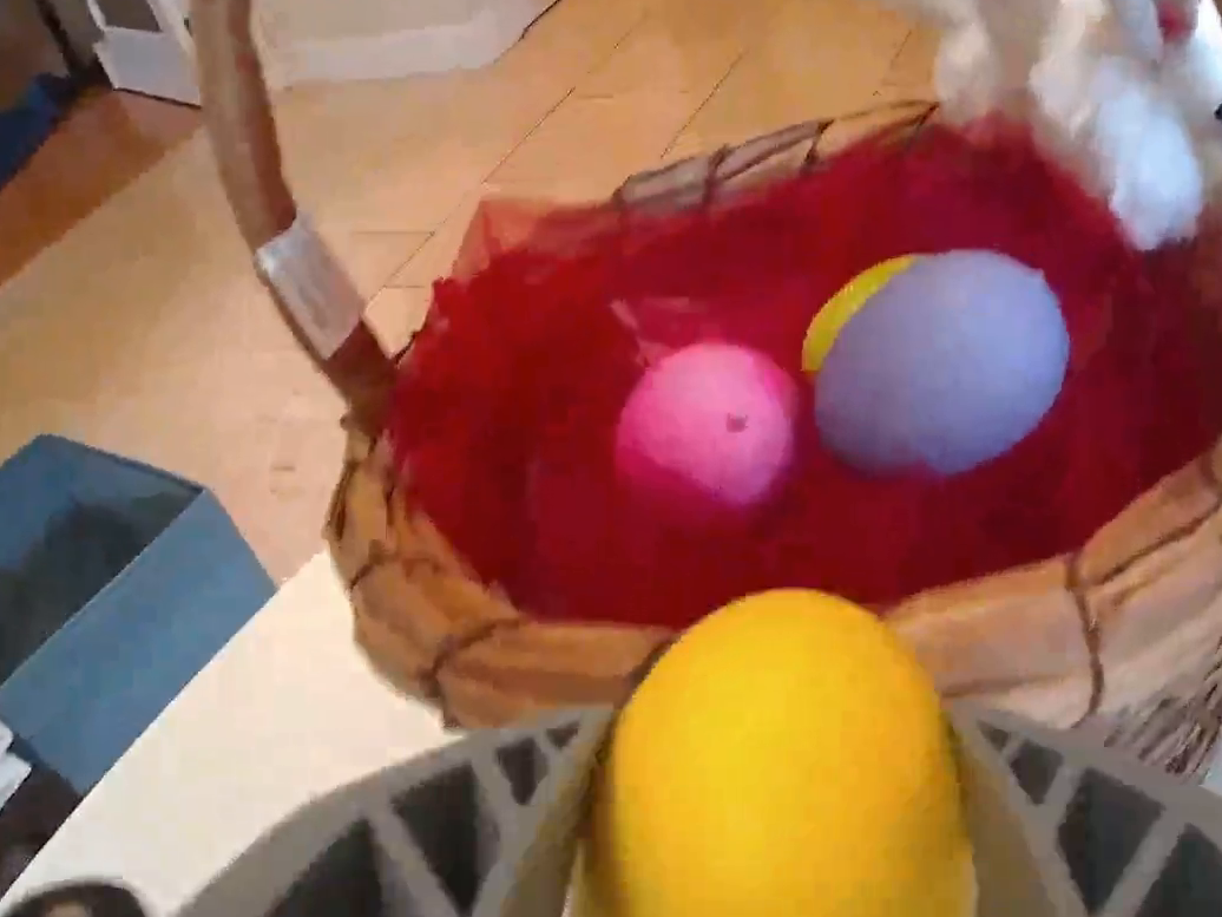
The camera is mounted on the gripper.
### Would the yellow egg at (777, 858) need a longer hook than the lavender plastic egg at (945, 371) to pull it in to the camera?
no

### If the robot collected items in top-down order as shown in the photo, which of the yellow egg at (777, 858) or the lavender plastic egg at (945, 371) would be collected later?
the yellow egg

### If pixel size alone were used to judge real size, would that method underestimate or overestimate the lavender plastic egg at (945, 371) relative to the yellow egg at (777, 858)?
underestimate

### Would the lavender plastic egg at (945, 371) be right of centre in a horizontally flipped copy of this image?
no

